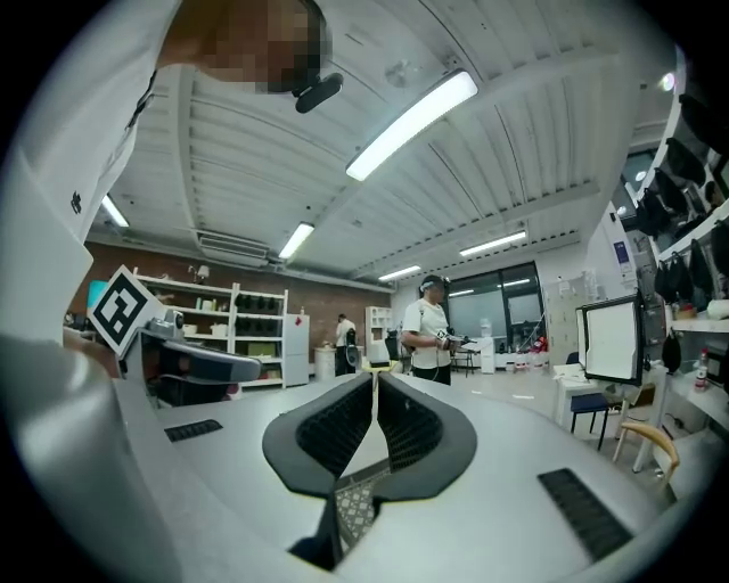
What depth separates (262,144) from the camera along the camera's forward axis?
1.23m

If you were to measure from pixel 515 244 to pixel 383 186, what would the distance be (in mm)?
3422

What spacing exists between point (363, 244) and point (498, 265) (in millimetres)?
3481

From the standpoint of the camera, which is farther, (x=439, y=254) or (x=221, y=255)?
(x=439, y=254)

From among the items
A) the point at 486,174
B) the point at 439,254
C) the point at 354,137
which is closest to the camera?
the point at 354,137

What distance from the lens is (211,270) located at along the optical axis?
288.1cm

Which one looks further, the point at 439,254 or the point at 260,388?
the point at 439,254

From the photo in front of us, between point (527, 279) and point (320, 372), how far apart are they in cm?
550.2

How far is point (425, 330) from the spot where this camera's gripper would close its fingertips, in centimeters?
136.8

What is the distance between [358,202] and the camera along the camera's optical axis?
87.42 inches

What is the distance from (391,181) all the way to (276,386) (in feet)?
13.18

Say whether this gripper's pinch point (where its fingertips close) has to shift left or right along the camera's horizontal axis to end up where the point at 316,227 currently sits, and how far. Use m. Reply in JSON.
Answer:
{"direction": "left", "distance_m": 0.824}

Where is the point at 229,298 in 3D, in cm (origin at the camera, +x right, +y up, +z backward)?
(-282.5, -18.2, -285.6)

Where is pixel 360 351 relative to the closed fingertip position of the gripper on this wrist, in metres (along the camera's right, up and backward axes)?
(-0.312, -1.684, -4.587)

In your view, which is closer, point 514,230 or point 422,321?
point 422,321

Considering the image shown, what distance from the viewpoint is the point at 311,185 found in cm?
186.6

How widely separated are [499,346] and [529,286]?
166.6cm

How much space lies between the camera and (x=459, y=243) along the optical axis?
10.917 feet

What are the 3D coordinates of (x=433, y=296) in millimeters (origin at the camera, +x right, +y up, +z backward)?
(547, -61, -1483)

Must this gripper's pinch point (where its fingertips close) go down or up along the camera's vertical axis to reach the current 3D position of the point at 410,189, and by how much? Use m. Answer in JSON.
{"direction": "up", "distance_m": 1.328}

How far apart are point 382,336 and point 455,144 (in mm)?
5164

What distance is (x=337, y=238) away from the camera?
3.15m

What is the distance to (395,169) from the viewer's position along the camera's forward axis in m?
1.68

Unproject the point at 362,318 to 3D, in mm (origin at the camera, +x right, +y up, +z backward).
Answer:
(-277, -877, -5234)

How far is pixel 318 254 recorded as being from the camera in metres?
3.78

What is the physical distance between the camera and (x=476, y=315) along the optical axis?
4259 mm

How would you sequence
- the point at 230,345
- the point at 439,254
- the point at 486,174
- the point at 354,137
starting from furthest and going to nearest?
the point at 439,254, the point at 230,345, the point at 486,174, the point at 354,137
